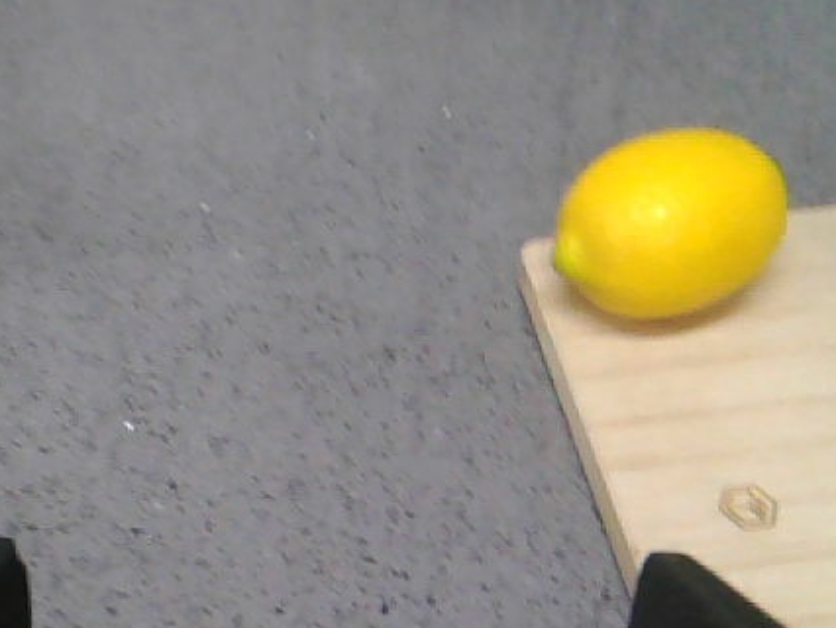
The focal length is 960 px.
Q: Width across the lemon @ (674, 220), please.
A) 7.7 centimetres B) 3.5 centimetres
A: A
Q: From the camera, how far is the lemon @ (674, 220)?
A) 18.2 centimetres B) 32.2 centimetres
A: B
